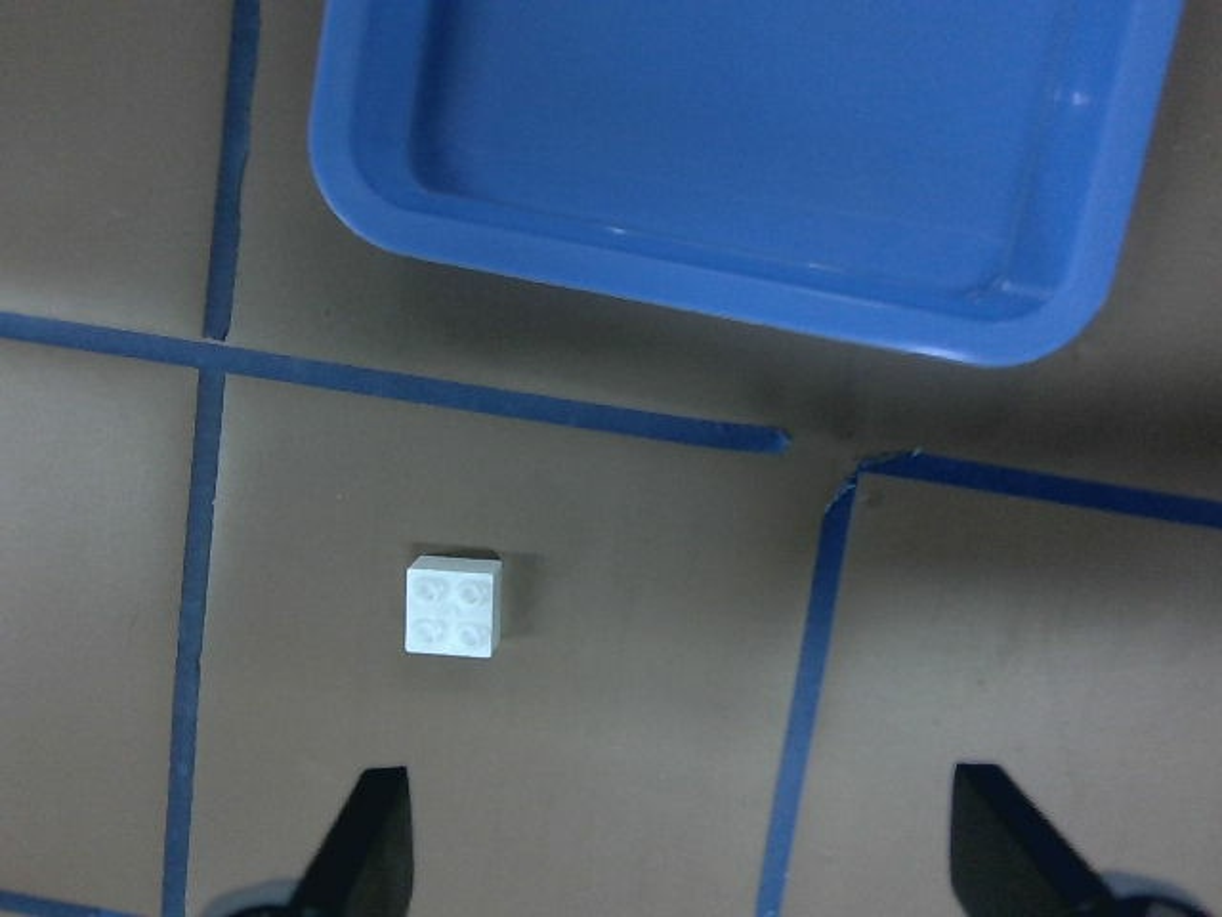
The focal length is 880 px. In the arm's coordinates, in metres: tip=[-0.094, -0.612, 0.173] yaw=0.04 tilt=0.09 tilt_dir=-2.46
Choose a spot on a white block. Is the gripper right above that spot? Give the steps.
White block: at (451, 606)
Going straight down, the gripper lands at: (681, 540)
Error right in the picture ≈ -0.086 m
Error up in the picture ≈ -0.023 m
Picture right, in the arm's axes = (cos(yaw), sin(yaw)) = (cos(0.04), sin(0.04)) = (0.999, 0.040)
Picture up, in the arm's axes = (-sin(yaw), cos(yaw)) = (-0.040, 0.999)
Move = error right * picture right + error up * picture up = -0.086 * (0.999, 0.040) + (-0.023) * (-0.040, 0.999) = (-0.085, -0.026) m
New position = tip + move = (-0.094, -0.612) + (-0.085, -0.026) = (-0.179, -0.638) m
Distance to move = sqrt((-0.085)^2 + (-0.026)^2) = 0.089 m
Lined up (within 0.02 m)? 0.089 >= 0.02, so no
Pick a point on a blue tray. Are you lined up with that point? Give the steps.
Blue tray: at (888, 172)
Going straight down, the gripper lands at: (681, 540)
Error right in the picture ≈ 0.072 m
Error up in the picture ≈ 0.133 m
Picture right, in the arm's axes = (cos(yaw), sin(yaw)) = (cos(0.04), sin(0.04)) = (0.999, 0.040)
Picture up, in the arm's axes = (-sin(yaw), cos(yaw)) = (-0.040, 0.999)
Move = error right * picture right + error up * picture up = 0.072 * (0.999, 0.040) + 0.133 * (-0.040, 0.999) = (0.067, 0.136) m
New position = tip + move = (-0.094, -0.612) + (0.067, 0.136) = (-0.027, -0.476) m
Distance to move = sqrt(0.067^2 + 0.136^2) = 0.152 m
Lined up (within 0.02 m)? 0.152 >= 0.02, so no
